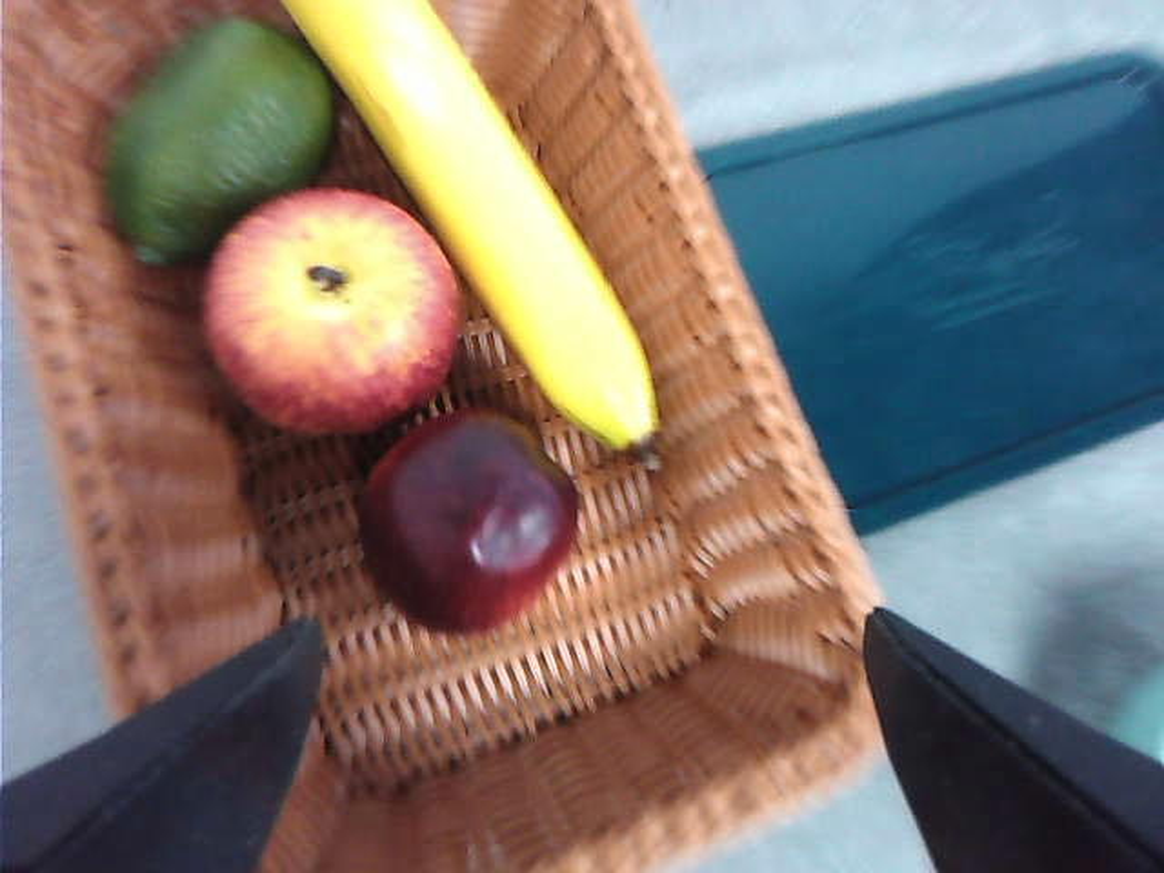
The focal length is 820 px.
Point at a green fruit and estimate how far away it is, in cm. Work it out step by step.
Location: (220, 133)
Opposite edges: (110, 206), (317, 61)
Apparent size = √((317 − 110)² + (206 − 61)²) = 253 px
Actual size ≈ 7.6 cm
Distance from the camera = focal length × actual size ÷ apparent size = 820 × 7.6 ÷ 253 = 24.6 cm
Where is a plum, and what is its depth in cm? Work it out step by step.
Location: (468, 521)
Opposite edges: (389, 598), (540, 446)
Apparent size = √((540 − 389)² + (598 − 446)²) = 214 px
Actual size ≈ 6.0 cm
Distance from the camera = focal length × actual size ÷ apparent size = 820 × 6.0 ÷ 214 = 23.0 cm
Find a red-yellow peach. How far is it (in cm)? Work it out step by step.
Location: (331, 310)
Opposite edges: (271, 200), (390, 419)
Apparent size = √((390 − 271)² + (419 − 200)²) = 249 px
Actual size ≈ 6.7 cm
Distance from the camera = focal length × actual size ÷ apparent size = 820 × 6.7 ÷ 249 = 22.1 cm
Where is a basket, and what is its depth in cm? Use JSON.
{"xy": [728, 528], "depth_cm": 26.5}
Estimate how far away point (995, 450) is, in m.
0.32
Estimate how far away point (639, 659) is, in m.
0.28
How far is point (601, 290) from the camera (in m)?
0.26
